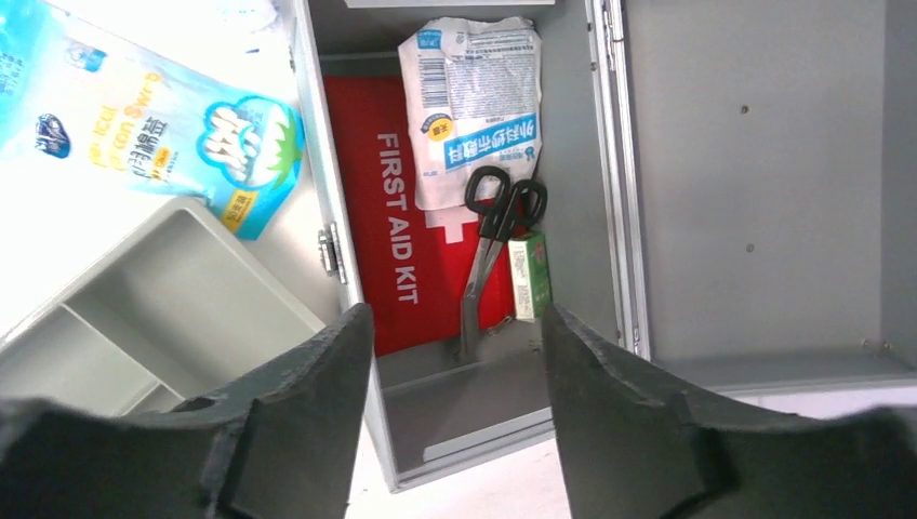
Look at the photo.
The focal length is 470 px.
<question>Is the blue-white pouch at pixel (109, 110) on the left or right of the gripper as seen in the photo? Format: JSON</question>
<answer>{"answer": "left"}</answer>
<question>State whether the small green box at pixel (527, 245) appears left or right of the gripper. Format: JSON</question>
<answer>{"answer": "right"}</answer>
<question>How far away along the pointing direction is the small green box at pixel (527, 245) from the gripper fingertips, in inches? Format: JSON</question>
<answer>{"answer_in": 5.1}</answer>
